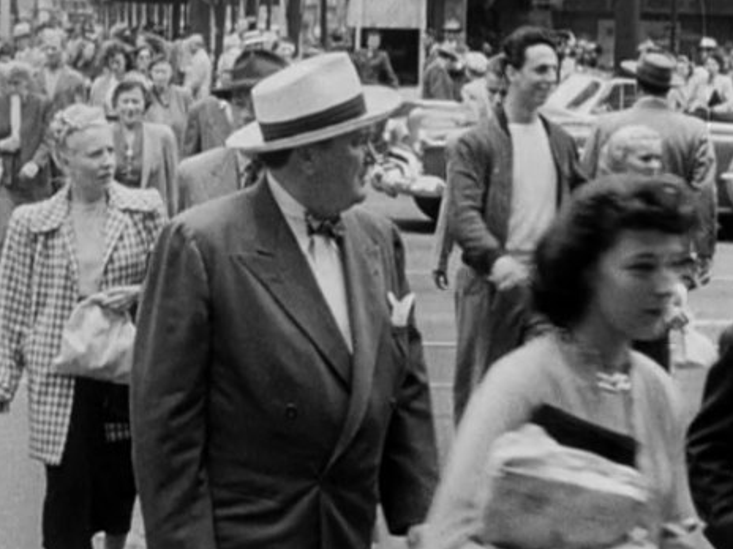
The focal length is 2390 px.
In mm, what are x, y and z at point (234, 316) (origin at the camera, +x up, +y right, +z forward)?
(-96, -301, 5445)

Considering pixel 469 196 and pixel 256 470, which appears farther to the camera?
pixel 469 196

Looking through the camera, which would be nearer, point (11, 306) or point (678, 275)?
point (678, 275)

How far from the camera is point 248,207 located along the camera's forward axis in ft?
18.2

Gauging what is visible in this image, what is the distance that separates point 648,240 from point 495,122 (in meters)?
5.18

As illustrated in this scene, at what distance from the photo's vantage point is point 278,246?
5.50m

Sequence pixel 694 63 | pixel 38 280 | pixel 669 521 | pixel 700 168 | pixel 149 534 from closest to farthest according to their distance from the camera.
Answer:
pixel 669 521
pixel 149 534
pixel 38 280
pixel 700 168
pixel 694 63

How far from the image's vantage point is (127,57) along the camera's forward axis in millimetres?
20476

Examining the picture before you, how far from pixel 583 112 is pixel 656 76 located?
40.6 ft

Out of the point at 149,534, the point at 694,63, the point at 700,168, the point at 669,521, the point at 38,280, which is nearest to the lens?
the point at 669,521

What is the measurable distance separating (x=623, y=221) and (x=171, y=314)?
1530mm

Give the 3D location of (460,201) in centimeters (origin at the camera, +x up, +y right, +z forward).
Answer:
(28, 36, 926)

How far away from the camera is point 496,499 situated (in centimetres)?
402

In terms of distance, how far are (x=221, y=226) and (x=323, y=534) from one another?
0.75 metres

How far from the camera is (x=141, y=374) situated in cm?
547

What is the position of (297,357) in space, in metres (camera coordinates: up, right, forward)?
(-0.19, -0.16, 5.41)

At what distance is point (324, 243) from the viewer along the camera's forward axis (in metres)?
5.58

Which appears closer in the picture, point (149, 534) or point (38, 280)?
point (149, 534)

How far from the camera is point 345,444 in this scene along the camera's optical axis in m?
5.45

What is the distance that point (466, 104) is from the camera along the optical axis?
2386cm

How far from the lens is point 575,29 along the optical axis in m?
38.2

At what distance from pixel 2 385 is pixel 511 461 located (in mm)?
4537

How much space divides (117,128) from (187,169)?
1.98 m
